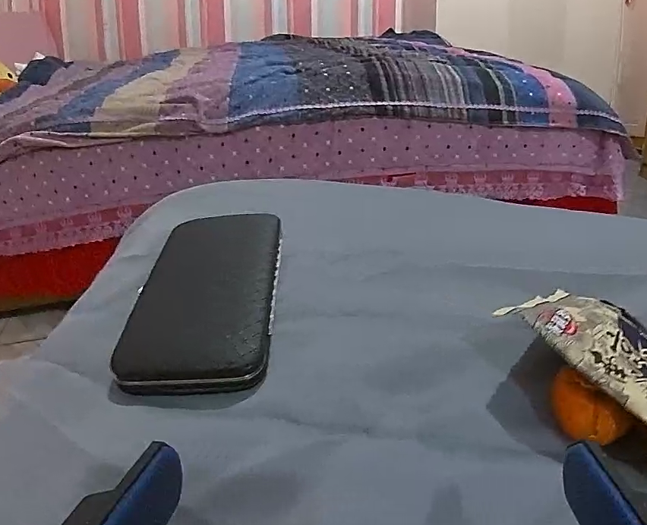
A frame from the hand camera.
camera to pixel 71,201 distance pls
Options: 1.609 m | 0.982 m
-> 0.982 m
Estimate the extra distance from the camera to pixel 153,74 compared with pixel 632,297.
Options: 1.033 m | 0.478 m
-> 1.033 m
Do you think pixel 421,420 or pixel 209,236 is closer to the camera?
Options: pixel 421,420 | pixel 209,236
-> pixel 421,420
